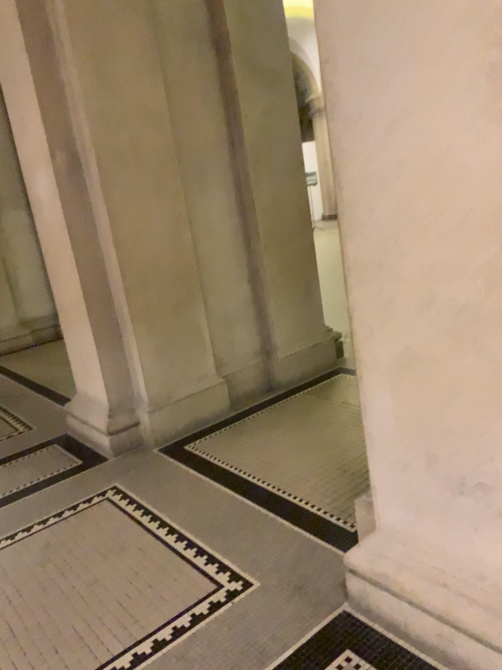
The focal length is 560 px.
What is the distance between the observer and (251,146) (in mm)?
3811

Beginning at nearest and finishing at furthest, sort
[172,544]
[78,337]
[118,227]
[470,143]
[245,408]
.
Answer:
[470,143]
[172,544]
[118,227]
[78,337]
[245,408]

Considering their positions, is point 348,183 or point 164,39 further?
point 164,39

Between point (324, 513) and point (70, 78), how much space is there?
2617mm

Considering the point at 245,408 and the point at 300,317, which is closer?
the point at 245,408

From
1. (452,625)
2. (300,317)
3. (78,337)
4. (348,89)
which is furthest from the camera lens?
(300,317)

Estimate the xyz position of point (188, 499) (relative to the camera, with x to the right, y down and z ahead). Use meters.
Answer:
(-0.31, 0.86, 2.79)

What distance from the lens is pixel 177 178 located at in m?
3.48

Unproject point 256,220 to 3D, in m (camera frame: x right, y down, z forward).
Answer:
(0.04, -0.75, 3.90)

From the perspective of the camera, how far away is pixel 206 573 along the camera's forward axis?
2201mm

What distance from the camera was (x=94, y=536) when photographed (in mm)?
2582

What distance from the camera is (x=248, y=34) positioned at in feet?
12.2

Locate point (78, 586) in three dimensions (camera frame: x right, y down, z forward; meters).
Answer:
(-0.69, 1.04, 2.25)

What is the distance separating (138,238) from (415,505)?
2.27 meters

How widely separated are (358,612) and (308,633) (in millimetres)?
192

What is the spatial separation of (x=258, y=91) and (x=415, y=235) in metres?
2.76

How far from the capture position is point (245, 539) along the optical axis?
7.81ft

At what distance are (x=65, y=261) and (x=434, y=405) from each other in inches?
102

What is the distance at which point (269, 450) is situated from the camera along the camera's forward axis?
316 centimetres

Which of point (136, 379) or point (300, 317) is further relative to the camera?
point (300, 317)

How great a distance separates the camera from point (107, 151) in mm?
3148

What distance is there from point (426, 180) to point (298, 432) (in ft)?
7.30

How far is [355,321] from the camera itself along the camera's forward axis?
5.53ft
